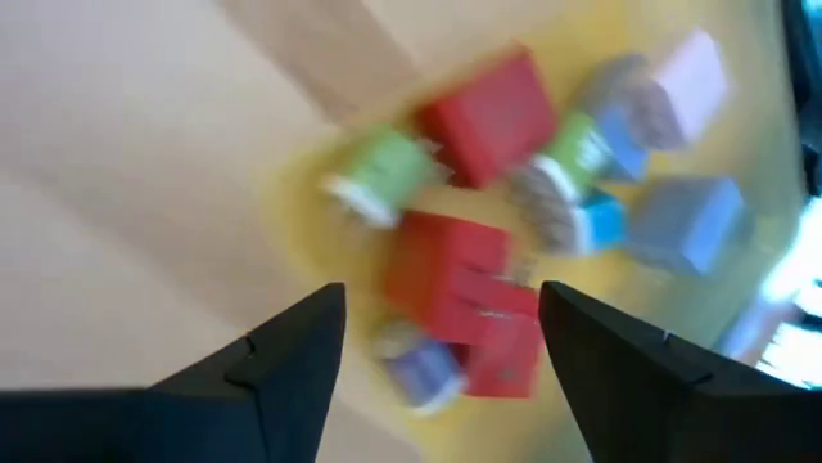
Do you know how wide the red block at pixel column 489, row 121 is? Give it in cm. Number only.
5.8
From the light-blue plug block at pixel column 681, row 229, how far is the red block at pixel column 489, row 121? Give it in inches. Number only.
5.7
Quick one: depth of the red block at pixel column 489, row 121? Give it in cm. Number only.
18.2
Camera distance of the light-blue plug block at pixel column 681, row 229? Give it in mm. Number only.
241
